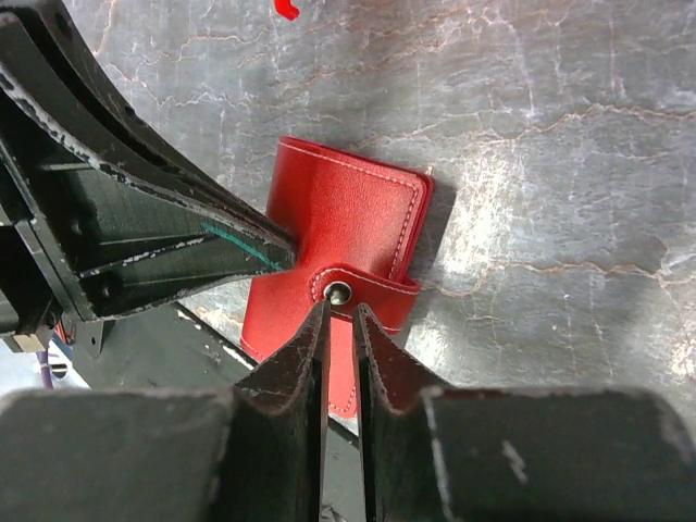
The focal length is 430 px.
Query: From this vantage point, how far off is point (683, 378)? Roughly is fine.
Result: ~5 inches
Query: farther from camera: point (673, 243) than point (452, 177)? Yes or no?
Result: No
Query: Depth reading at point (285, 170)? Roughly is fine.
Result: ~7 inches
